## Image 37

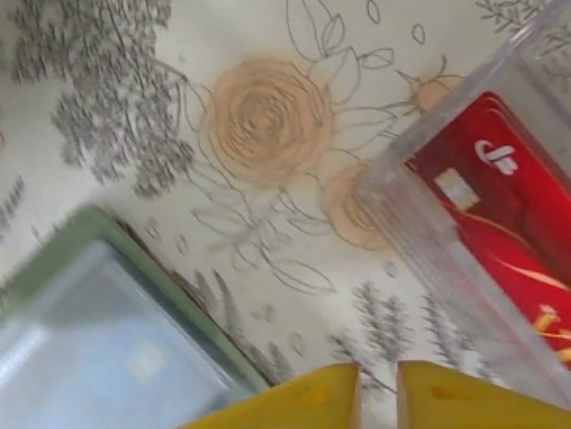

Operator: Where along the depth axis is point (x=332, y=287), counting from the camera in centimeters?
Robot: 19.0 cm.
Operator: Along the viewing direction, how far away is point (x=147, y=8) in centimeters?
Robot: 19.7 cm.
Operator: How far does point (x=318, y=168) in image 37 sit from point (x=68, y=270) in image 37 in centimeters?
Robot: 8.2 cm.
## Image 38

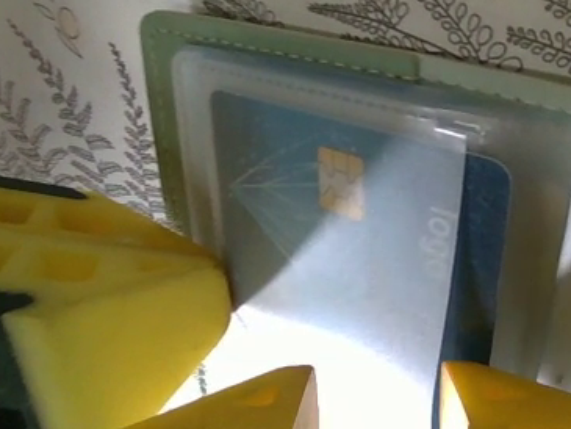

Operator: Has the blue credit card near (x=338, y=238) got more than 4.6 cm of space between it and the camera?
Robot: Yep.
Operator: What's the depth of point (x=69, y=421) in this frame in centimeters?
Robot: 10.2 cm.
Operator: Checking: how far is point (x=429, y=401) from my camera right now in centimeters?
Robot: 10.4 cm.
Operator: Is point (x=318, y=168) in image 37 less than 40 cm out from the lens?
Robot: Yep.
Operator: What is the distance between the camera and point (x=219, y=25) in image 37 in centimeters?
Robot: 19.2 cm.
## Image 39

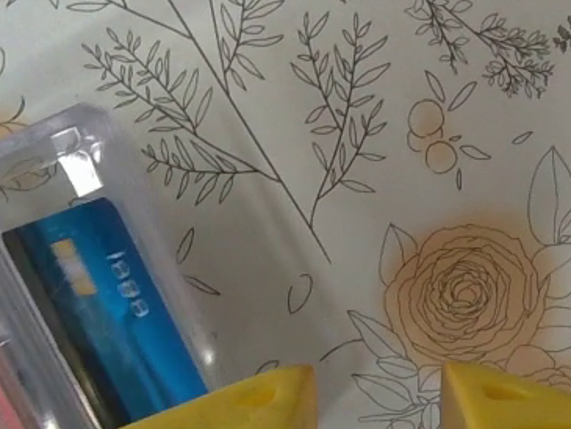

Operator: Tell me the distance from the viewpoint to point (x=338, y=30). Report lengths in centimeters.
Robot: 14.5 cm.
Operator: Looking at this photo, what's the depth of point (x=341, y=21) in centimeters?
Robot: 14.5 cm.
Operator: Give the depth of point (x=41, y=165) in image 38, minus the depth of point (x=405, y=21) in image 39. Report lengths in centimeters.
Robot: 4.2 cm.
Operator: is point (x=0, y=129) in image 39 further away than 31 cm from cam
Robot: Nope.
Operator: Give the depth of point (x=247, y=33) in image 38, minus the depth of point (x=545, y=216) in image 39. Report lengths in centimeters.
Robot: -4.7 cm.
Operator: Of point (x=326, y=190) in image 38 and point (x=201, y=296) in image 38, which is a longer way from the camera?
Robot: Point (x=201, y=296) in image 38.
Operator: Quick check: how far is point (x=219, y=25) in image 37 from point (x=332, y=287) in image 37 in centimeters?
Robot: 8.9 cm.
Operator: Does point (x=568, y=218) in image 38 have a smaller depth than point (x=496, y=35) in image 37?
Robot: Yep.
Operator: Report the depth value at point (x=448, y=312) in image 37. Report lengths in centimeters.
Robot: 18.2 cm.
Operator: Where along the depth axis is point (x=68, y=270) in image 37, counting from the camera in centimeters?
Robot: 19.9 cm.
